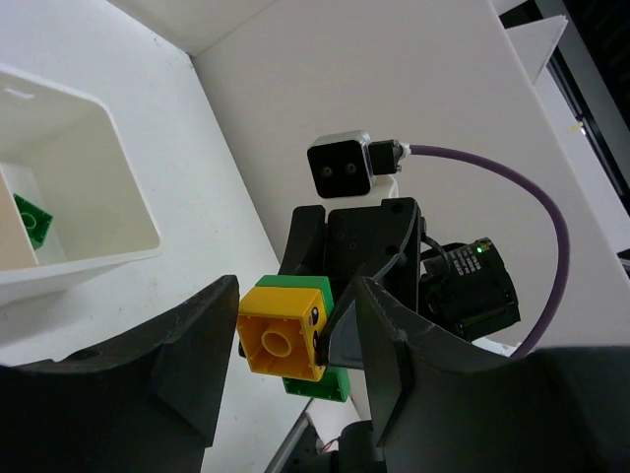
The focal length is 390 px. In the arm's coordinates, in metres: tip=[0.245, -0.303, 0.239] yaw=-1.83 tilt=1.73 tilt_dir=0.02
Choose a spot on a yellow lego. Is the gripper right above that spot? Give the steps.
Yellow lego: pixel (281, 319)
Going straight down, the gripper lands: left of the picture
Error right in the picture: about 0.006 m
Error up in the picture: about -0.007 m
Picture right, in the arm's axes = (cos(yaw), sin(yaw)) = (cos(-1.83), sin(-1.83)) = (-0.256, -0.967)
Picture up, in the arm's axes = (-sin(yaw), cos(yaw)) = (0.967, -0.256)
Move = error right * picture right + error up * picture up = 0.006 * (-0.256, -0.967) + (-0.007) * (0.967, -0.256) = (-0.008, -0.004) m
New position = tip + move = (0.245, -0.303) + (-0.008, -0.004) = (0.237, -0.307) m
Length of the move = sqrt((-0.008)^2 + (-0.004)^2) = 0.009 m
Lined up (within 0.02 m)? 0.009 < 0.02, so yes
